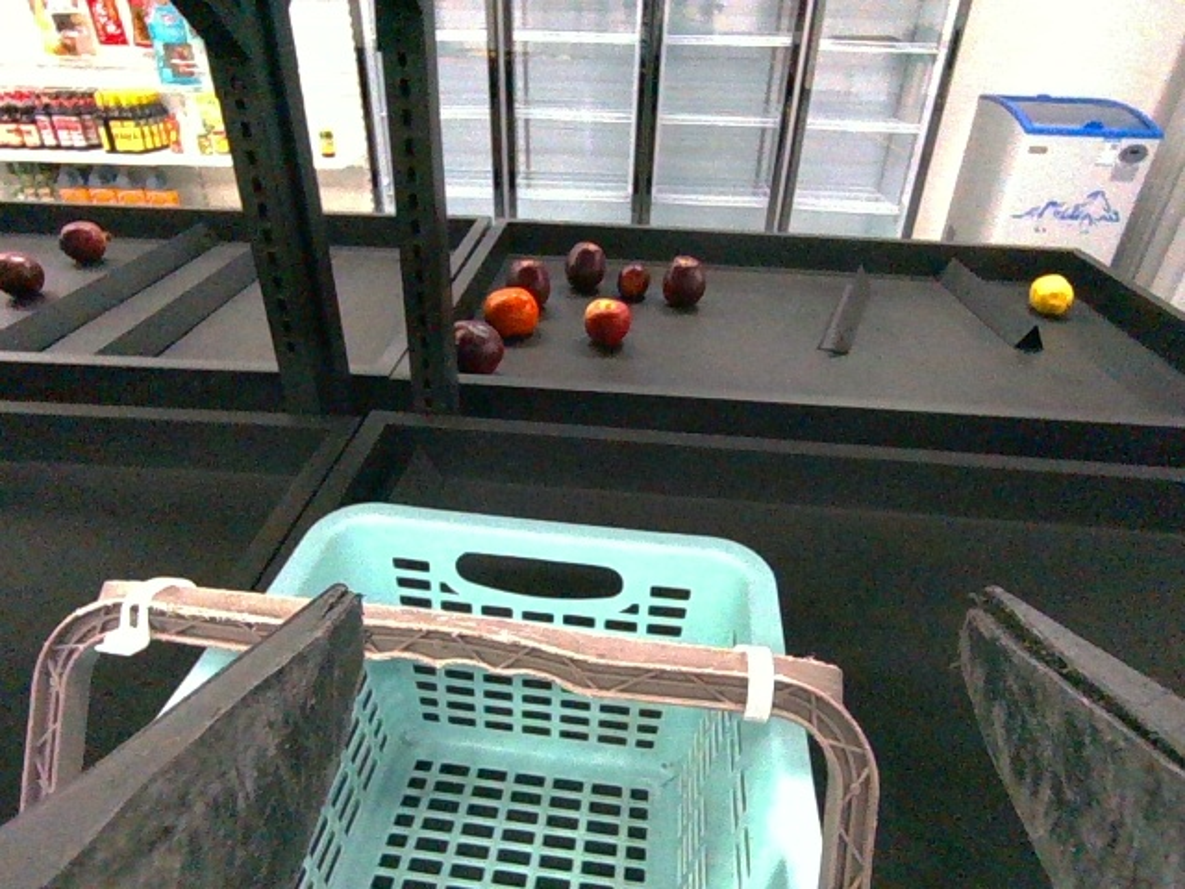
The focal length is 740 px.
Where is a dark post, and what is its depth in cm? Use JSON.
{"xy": [397, 32], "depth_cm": 63.2}
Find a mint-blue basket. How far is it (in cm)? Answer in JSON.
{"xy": [478, 778], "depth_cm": 52.3}
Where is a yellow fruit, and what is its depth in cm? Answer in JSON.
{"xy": [1050, 295], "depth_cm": 137.1}
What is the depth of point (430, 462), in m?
0.845
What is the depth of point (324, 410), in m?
0.859
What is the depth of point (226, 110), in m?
0.679
